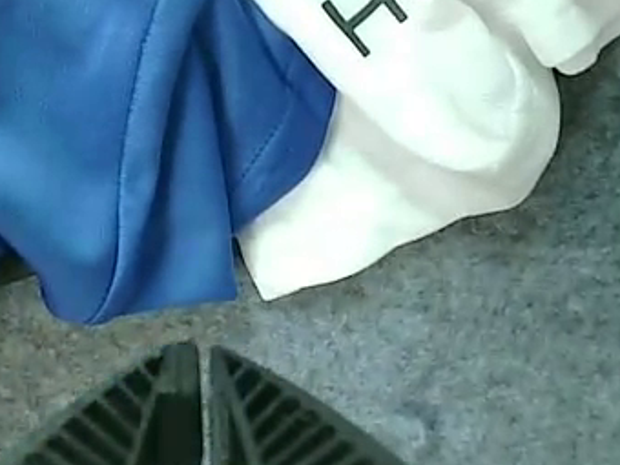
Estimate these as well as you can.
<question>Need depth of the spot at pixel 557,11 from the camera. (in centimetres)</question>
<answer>20.3</answer>
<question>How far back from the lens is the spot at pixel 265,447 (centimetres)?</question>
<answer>10.4</answer>
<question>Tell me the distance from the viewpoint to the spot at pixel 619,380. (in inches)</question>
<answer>9.7</answer>
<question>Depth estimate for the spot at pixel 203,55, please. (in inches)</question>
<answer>7.8</answer>
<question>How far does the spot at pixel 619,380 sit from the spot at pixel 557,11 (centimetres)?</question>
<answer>11.0</answer>
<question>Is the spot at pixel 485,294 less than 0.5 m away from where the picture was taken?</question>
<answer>Yes.</answer>
